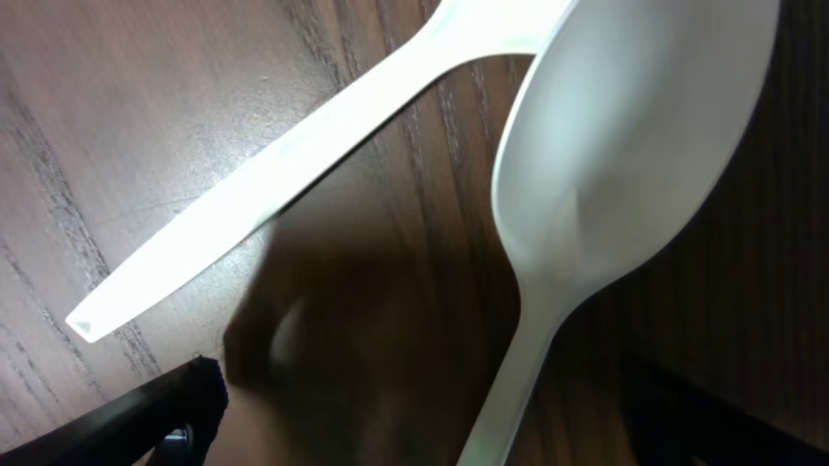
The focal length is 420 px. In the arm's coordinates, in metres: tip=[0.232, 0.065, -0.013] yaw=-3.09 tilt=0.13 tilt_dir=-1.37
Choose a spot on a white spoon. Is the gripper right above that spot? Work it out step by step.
White spoon: pixel (628, 121)
Spot straight below the gripper: (413, 373)
Offset right in the picture ≈ 0.039 m
Offset up in the picture ≈ 0.058 m
Picture right, in the arm's axes = (cos(yaw), sin(yaw)) = (cos(-3.09), sin(-3.09)) = (-0.999, -0.052)
Picture up, in the arm's axes = (-sin(yaw), cos(yaw)) = (0.052, -0.999)
Move = offset right · picture right + offset up · picture up = 0.039 · (-0.999, -0.052) + 0.058 · (0.052, -0.999) = (-0.036, -0.060) m
Goal = tip + move = (0.232, 0.065) + (-0.036, -0.060) = (0.196, 0.005) m
Length of the move = √((-0.036)² + (-0.060)²) = 0.070 m
Lined up (within 0.02 m)? 0.070 ≥ 0.02, so no
